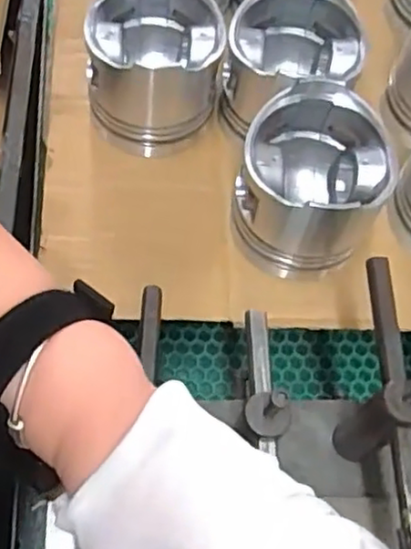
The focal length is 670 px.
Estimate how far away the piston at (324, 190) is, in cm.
41.5
